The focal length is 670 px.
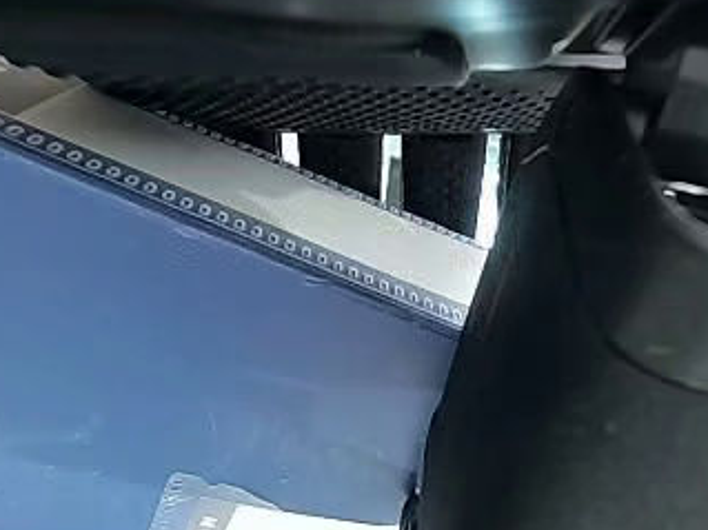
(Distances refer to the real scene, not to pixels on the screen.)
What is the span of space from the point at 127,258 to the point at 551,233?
2.07 inches

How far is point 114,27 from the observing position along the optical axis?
0.064 meters

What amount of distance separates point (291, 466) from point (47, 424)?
38 millimetres

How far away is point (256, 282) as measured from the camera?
0.282 feet

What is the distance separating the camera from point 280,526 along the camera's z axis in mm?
120

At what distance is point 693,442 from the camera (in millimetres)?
60

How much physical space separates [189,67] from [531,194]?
0.036m

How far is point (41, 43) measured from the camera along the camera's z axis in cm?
6.5

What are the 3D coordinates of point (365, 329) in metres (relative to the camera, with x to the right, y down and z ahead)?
(0.002, 0.009, 0.089)

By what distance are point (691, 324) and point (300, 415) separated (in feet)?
0.200

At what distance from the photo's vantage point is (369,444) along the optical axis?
103mm

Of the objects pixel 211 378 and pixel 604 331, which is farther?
pixel 211 378

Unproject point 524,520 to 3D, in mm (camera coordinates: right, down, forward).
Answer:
(18, 27, 71)

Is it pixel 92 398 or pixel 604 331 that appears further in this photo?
pixel 92 398

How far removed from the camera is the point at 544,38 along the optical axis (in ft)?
0.198

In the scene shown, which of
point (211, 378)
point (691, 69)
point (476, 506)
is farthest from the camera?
point (211, 378)

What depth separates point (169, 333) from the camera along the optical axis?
0.094m

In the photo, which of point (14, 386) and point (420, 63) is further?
point (14, 386)

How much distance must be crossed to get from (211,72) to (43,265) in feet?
0.125

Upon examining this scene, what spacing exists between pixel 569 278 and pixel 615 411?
1.3 centimetres

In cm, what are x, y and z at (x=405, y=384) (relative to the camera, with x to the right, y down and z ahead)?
(0.7, 1.7, 9.5)

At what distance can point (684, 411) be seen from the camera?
5.8 cm

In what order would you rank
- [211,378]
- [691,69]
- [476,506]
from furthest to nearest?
[211,378], [476,506], [691,69]
